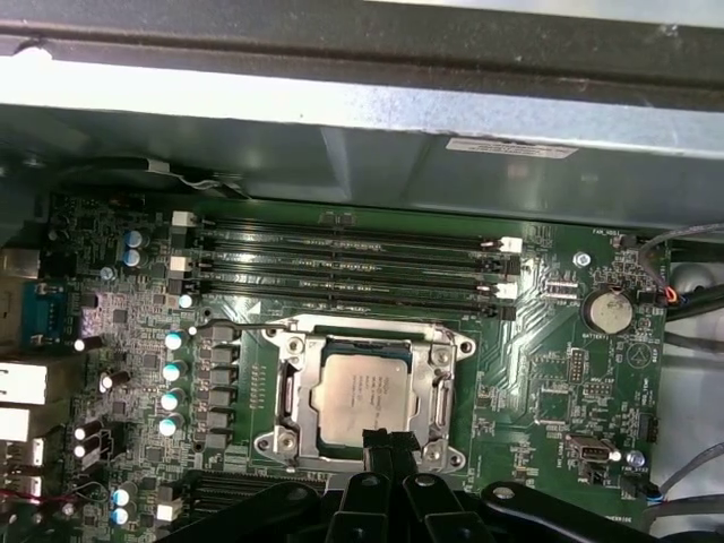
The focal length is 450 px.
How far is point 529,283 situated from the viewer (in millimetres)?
215

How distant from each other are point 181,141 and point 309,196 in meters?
0.072

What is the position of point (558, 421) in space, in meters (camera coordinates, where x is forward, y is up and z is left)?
(0.216, -0.070, -0.095)

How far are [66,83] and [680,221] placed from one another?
0.210 m

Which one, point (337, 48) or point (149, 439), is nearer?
point (337, 48)

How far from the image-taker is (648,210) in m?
0.168

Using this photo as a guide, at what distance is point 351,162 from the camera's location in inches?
5.41

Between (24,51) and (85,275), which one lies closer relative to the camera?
(24,51)

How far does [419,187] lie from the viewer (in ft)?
0.527

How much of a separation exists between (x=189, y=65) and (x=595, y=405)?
225 millimetres

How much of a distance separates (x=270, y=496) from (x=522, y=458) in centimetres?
15.2

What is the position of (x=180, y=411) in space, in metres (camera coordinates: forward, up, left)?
(0.218, -0.066, 0.089)

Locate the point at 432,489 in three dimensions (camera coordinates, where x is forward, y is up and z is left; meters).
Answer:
(0.109, -0.052, -0.017)

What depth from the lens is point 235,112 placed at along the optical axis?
0.067 m

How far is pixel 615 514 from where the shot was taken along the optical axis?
0.217m

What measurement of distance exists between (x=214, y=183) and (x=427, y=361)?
0.125m

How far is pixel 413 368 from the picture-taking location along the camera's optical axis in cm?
20.9

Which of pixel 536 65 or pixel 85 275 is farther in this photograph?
pixel 85 275

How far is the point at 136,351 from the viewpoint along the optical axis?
21.7 centimetres

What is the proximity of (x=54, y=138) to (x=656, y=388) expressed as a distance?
27.0cm

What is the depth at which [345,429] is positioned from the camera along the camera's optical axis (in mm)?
209
